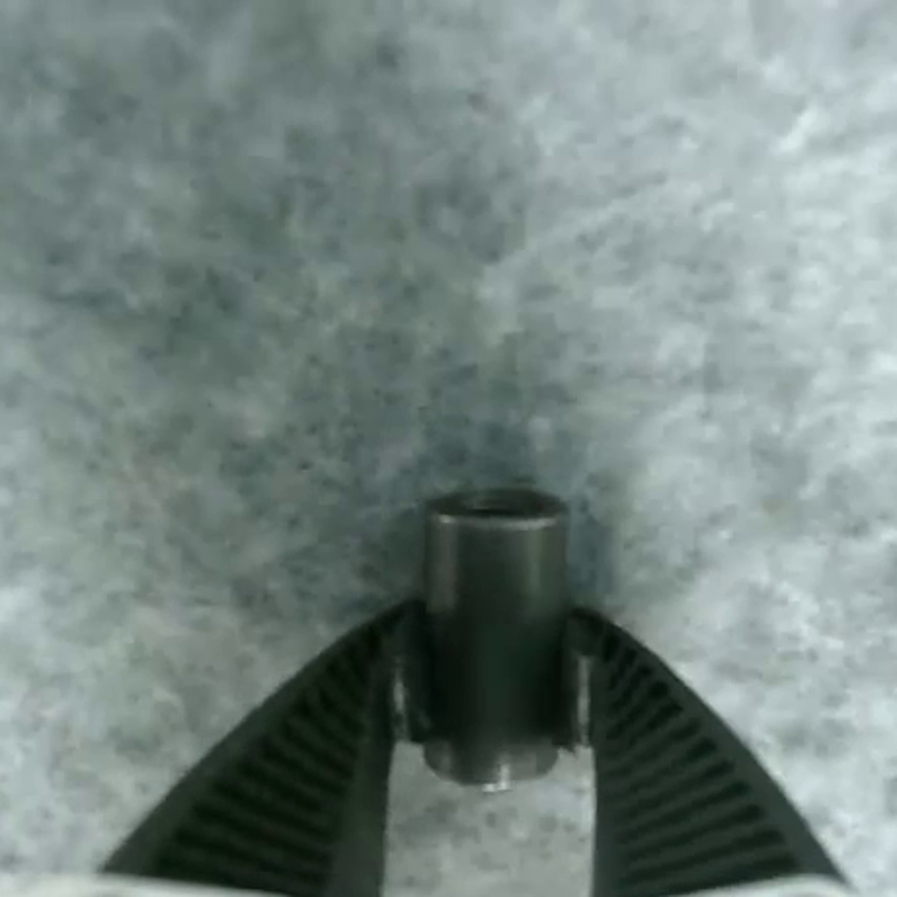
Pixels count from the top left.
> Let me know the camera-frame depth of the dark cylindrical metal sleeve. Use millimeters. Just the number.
102
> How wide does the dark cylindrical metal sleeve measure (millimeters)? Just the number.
16
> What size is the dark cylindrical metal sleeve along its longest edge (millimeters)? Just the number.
36
